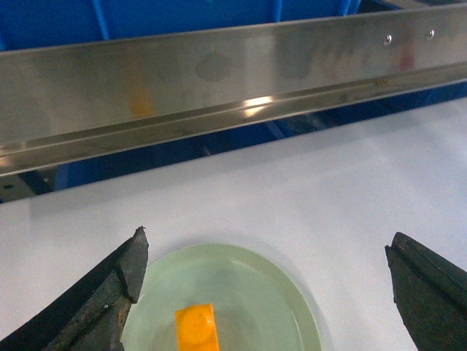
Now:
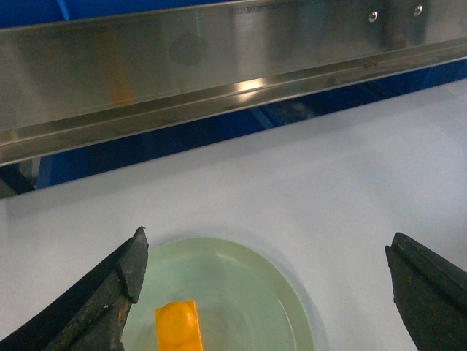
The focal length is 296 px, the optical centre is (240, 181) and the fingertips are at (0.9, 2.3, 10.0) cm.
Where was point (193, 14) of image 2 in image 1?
[220, 36]
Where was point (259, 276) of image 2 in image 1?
[269, 281]
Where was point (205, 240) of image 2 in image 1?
[219, 247]
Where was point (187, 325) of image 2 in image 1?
[206, 327]
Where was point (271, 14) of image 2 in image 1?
[292, 37]
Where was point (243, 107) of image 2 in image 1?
[261, 120]
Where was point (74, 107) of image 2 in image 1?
[91, 120]
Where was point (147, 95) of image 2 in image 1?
[169, 108]
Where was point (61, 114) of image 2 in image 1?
[78, 126]
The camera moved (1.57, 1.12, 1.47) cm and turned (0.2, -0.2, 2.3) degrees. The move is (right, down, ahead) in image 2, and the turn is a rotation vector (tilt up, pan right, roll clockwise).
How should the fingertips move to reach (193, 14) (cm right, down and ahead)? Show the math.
Match in image 1: (220, 36)
Lens distortion: small
Corrected for the turn = (220, 36) rotated by (-0.2, 0.2, -2.3) degrees = (215, 38)
Disparity in y = 38 - 14 = 24 px
Pixels from centre = 38 - 181 = -143 px
Depth = (focal length · move down - pixels from centre · move ahead) / disparity = (296 · 1.12 - (-143) · 1.47) / 24 = (331.52 - (-210.21)) / 24 = 541.73 / 24 = 22.6 cm
Right of the camera = (x - centre x) · depth / focal length = (193 - 240) · 22.6 / 296 = -3.6 cm
Down from the camera = (y - centre y) · depth / focal length = (14 - 181) · 22.6 / 296 = -12.8 cm
Offset = (right, down, depth) - fingertips = (-3.6, -12.8, 22.6) - (0.9, 2.3, 10.0) = (-4.5, -15.1, 12.6) cm
Between the fingers? no
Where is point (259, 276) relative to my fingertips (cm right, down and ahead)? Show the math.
Match in image 1: (269, 281)
Lens distortion: small
Corrected for the turn = (269, 281) rotated by (-0.2, 0.2, -2.3) degrees = (274, 281)
Disparity in x = 274 - 259 = 15 px
Pixels from centre = 274 - 240 = 34 px
Depth = (focal length · move right - pixels from centre · move ahead) / disparity = (296 · 1.57 - 34 · 1.47) / 15 = (464.72 - 49.98) / 15 = 414.74 / 15 = 27.6 cm
Right of the camera = (x - centre x) · depth / focal length = (259 - 240) · 27.6 / 296 = 1.8 cm
Down from the camera = (y - centre y) · depth / focal length = (276 - 181) · 27.6 / 296 = 8.9 cm
Offset = (right, down, depth) - fingertips = (1.8, 8.9, 27.6) - (0.9, 2.3, 10.0) = (0.9, 6.6, 17.6) cm
Between the fingers? no
